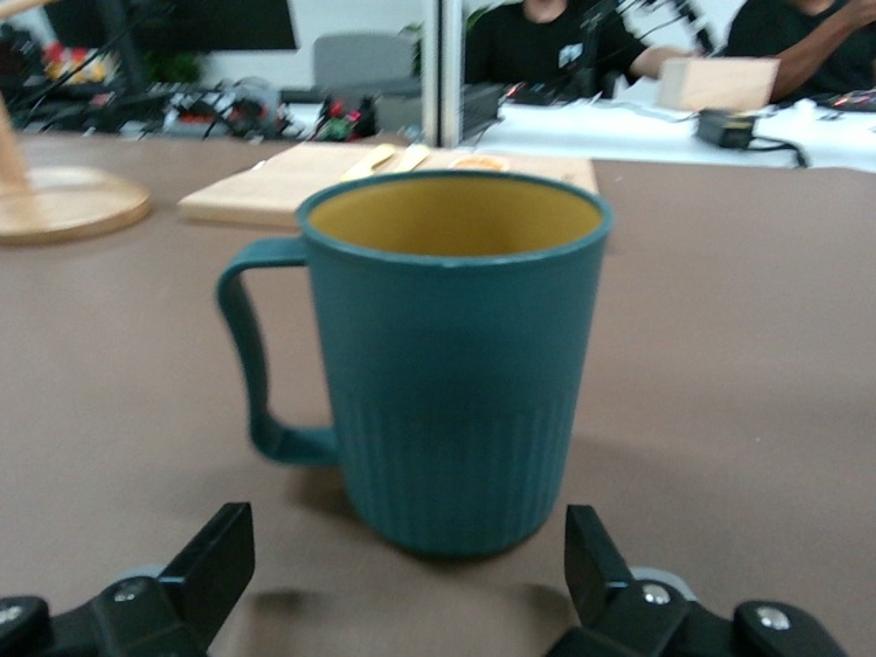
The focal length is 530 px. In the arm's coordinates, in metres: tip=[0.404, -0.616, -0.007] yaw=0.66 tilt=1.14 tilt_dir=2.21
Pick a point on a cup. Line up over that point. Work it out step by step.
Cup: at (457, 370)
Where the gripper would land: (409, 535)
Gap right in the picture: about 0.013 m
Gap up in the picture: about -0.008 m, ignoring height (the point only appears above the landing spot because of the viewpoint)
Picture right, in the arm's axes = (cos(yaw), sin(yaw)) = (cos(0.66), sin(0.66)) = (0.790, 0.613)
Picture up, in the arm's axes = (-sin(yaw), cos(yaw)) = (-0.613, 0.790)
Move = gap right * picture right + gap up * picture up = 0.013 * (0.790, 0.613) + (-0.008) * (-0.613, 0.790) = (0.015, 0.002) m
Goal = tip + move = (0.404, -0.616) + (0.015, 0.002) = (0.419, -0.614) m
Length of the move = sqrt(0.015^2 + 0.002^2) = 0.015 m
Lined up to begin with (within 0.02 m)? 0.015 < 0.02, so yes
